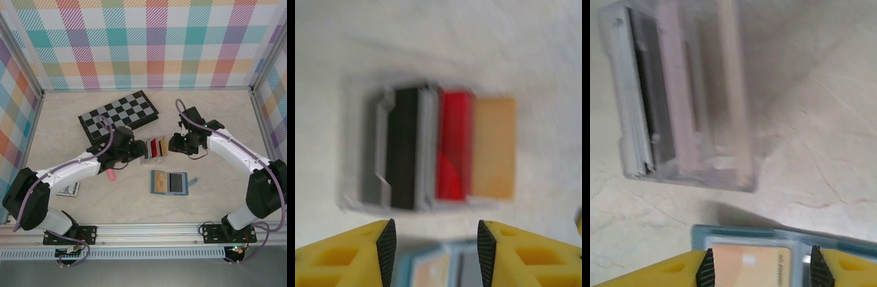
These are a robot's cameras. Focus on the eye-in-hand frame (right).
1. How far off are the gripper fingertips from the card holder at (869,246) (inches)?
The gap is 5.1 in.
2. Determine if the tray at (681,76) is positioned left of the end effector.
Yes
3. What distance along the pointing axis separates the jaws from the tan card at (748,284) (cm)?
About 8.4 cm along the axis.
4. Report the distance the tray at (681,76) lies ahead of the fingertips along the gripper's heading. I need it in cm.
8.9 cm more.
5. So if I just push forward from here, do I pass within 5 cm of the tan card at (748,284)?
No
